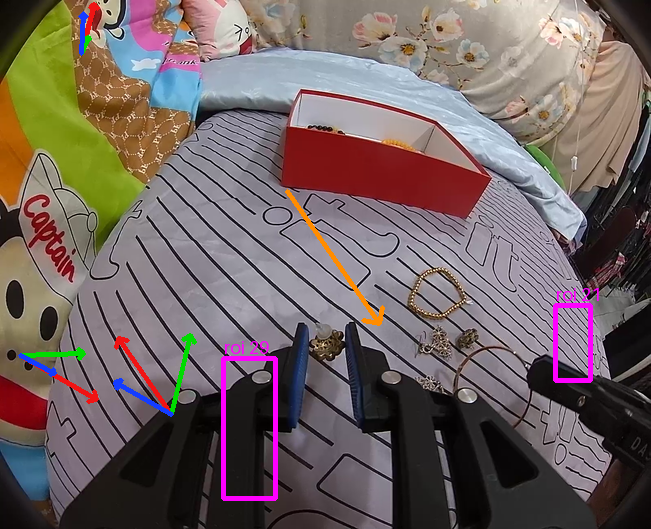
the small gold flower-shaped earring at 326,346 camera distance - 12 cm
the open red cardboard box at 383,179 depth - 24 cm
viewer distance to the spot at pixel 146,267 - 15 cm
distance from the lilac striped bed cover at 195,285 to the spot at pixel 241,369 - 7 cm
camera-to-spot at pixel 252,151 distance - 27 cm
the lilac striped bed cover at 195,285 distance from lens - 16 cm
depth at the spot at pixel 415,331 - 17 cm
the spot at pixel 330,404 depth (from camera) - 13 cm
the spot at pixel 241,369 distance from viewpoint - 13 cm
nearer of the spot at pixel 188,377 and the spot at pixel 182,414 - the spot at pixel 182,414
